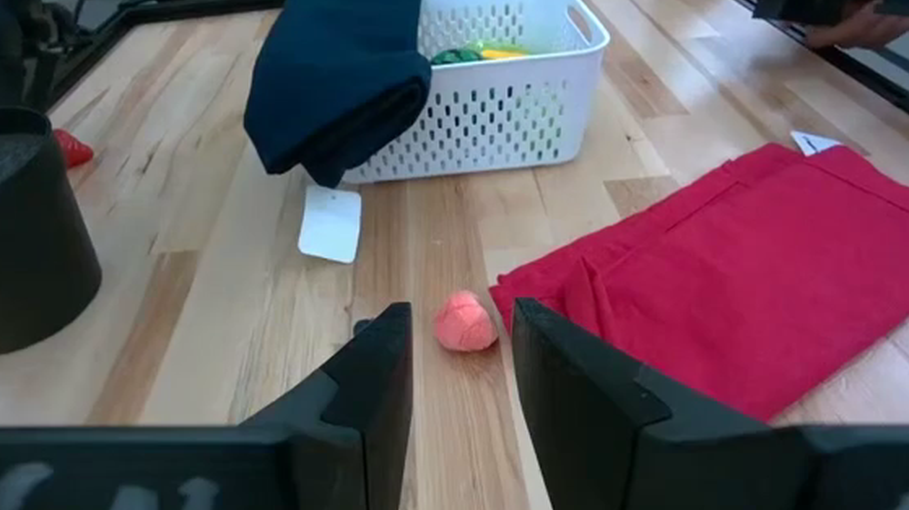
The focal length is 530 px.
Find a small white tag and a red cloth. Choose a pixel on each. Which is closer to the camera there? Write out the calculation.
Small white tag: pixel (330, 228), depth ≈ 32.4 cm
Red cloth: pixel (753, 280), depth ≈ 26.5 cm
Compare the depths: 26.5 < 32.4
Answer: red cloth
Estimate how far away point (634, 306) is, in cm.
26.1
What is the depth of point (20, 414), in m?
0.260
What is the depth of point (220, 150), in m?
0.435
